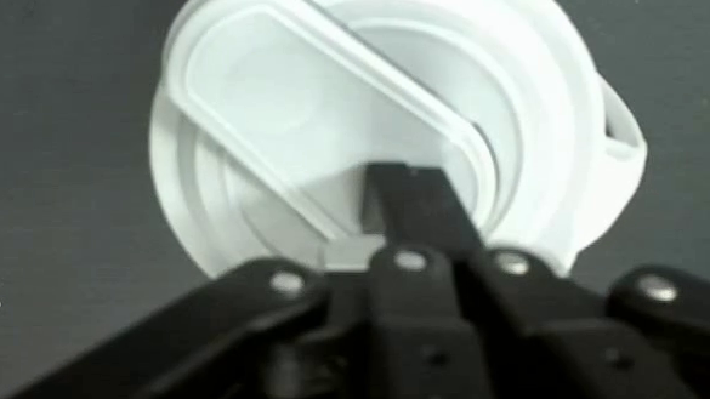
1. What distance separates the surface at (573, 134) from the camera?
I'd say 17.8 cm.
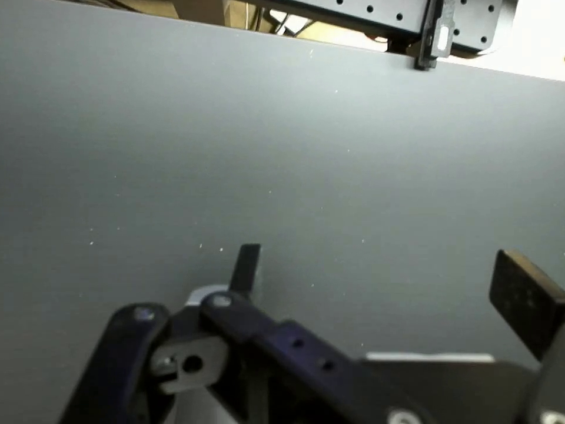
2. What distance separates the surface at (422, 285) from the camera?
I'd say 46.0 cm.
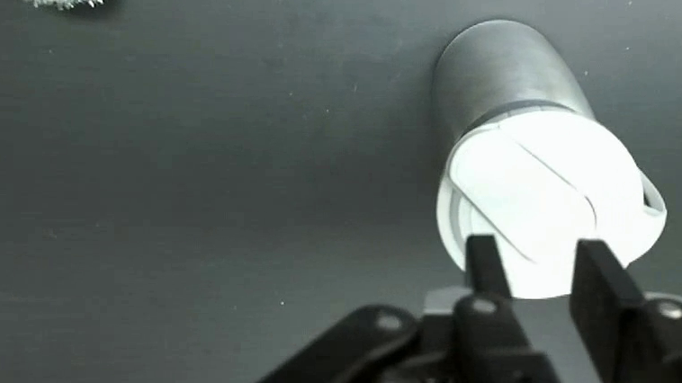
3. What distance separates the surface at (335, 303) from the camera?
I'd say 59.0 cm.
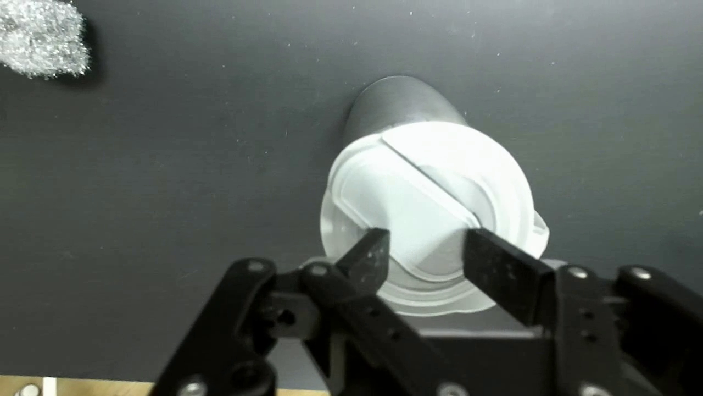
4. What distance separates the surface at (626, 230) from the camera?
I'd say 41.9 cm.
